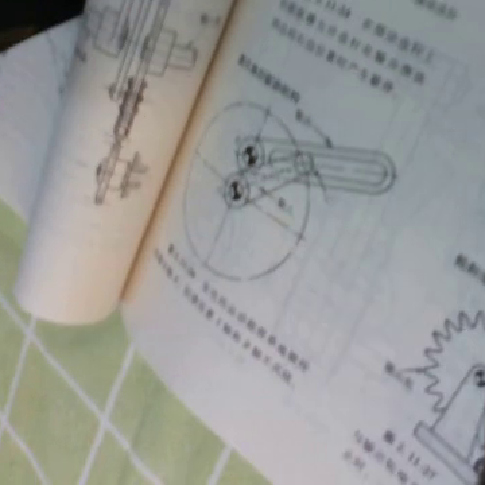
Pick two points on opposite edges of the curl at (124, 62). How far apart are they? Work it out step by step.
Actual span ≈ 3.0 cm
Edges: (78, 44), (199, 91)
Span in the image = √((199 − 78)² + (91 − 44)²) = 130 px
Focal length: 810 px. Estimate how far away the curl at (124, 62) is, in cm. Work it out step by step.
Depth = focal length × actual span ÷ span in the image = 810 × 3.0 ÷ 130 = 18.7 cm
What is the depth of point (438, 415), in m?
0.170
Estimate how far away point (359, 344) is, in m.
0.182
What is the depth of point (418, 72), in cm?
17.4
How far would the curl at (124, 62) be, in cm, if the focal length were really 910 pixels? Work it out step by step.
Depth = focal length × actual span ÷ span in the image = 910 × 3.0 ÷ 130 = 21.0 cm
